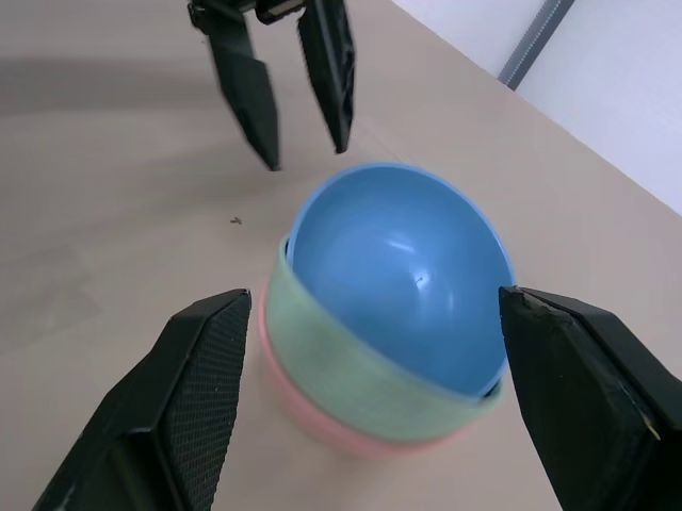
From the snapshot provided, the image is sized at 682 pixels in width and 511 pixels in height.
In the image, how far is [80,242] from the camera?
263 millimetres

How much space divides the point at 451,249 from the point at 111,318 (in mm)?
200

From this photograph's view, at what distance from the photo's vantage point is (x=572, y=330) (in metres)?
0.07

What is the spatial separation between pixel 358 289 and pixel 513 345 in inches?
6.14

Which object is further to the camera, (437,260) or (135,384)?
(437,260)

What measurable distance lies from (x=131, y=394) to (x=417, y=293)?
8.07 inches

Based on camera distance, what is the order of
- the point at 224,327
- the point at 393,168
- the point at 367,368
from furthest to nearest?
the point at 393,168 → the point at 367,368 → the point at 224,327

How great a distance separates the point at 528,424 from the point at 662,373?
30 mm

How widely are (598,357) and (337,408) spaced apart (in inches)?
5.36

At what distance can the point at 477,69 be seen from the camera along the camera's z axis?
2.503 feet

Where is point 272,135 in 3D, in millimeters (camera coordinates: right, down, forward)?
(-31, -56, 200)

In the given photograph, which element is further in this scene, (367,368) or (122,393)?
(367,368)

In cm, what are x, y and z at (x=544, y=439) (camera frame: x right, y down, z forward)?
(3.8, 3.4, 7.7)

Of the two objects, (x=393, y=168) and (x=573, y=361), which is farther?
(x=393, y=168)

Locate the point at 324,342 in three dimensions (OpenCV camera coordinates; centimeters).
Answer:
(-0.5, 3.5, 16.7)

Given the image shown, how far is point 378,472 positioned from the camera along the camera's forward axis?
0.22 metres

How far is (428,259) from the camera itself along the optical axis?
25.0cm

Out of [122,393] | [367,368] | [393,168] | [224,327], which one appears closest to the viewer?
[122,393]

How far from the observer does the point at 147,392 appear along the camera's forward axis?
61 millimetres

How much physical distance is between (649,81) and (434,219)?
0.76 meters

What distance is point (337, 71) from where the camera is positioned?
0.20 metres

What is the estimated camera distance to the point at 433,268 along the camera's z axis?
0.25 meters

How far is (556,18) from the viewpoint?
80.4 cm
